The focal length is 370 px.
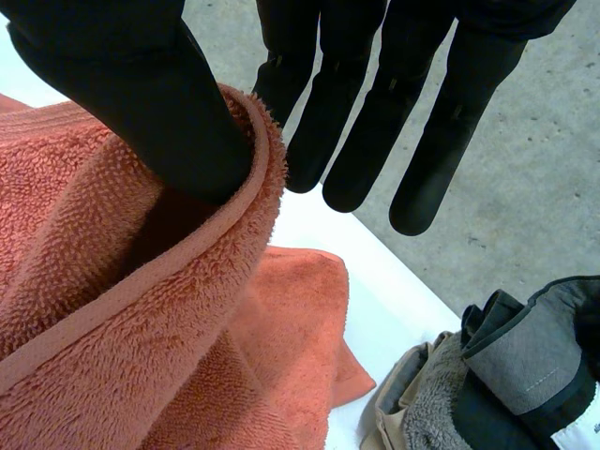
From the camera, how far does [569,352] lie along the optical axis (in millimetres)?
219

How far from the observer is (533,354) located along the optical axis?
213 mm

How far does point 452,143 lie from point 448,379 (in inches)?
8.22

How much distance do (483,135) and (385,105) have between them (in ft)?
1.587

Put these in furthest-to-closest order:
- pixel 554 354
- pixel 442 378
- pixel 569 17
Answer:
pixel 569 17
pixel 442 378
pixel 554 354

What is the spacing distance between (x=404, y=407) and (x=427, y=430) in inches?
1.77

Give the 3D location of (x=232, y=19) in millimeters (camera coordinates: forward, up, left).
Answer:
(659, 364, 114)

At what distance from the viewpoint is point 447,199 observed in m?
0.575

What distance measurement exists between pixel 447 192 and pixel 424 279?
0.493 feet

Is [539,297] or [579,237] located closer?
[539,297]

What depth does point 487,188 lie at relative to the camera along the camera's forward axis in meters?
0.547

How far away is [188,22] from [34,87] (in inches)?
15.77

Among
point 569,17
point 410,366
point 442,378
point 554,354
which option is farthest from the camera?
point 569,17

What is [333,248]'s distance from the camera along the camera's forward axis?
510mm

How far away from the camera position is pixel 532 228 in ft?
1.749

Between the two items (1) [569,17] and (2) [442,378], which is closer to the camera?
(2) [442,378]

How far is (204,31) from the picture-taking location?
0.687 metres

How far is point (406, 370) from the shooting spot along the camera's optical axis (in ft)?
1.160

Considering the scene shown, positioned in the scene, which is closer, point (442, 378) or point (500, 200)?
point (442, 378)

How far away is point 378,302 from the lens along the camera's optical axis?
1.537 feet

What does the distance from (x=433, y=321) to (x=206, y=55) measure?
1.999 ft

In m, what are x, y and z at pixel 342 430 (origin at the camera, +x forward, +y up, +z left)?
(0.275, -0.157, -0.034)

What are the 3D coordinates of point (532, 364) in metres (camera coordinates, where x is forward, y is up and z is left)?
(0.210, -0.082, -0.135)
